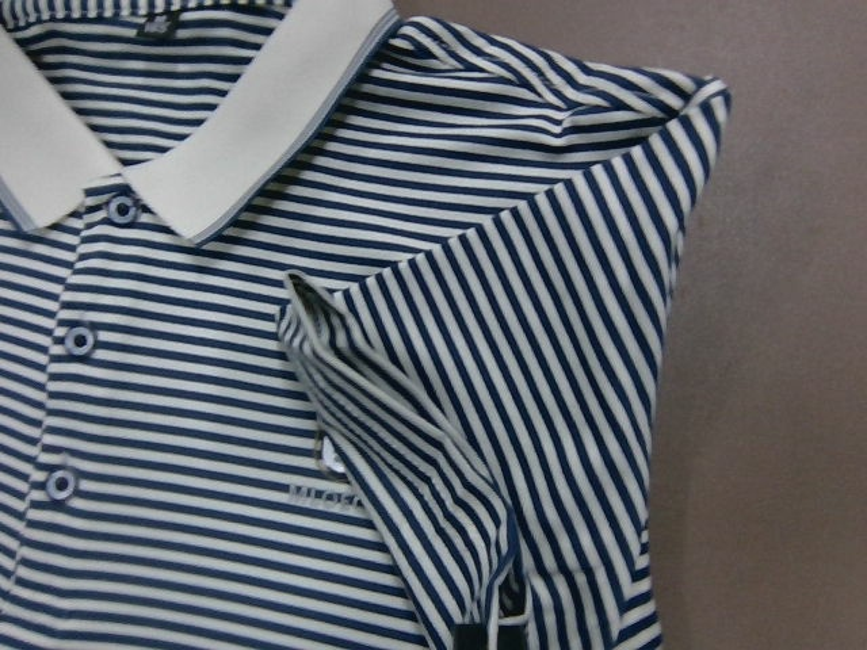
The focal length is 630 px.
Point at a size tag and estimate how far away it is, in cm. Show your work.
Position in the image: (160, 26)
Edges: (142, 25), (176, 25)
Span in the image = 176 - 142 = 34 px
Actual span ≈ 1.3 cm
Distance = focal length · actual span / span in the image = 630 · 1.3 / 34 = 24.1 cm
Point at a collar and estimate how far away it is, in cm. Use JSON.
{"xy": [197, 186], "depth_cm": 22.4}
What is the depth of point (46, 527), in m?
0.211
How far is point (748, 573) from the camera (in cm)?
18.4
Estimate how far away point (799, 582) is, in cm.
18.2
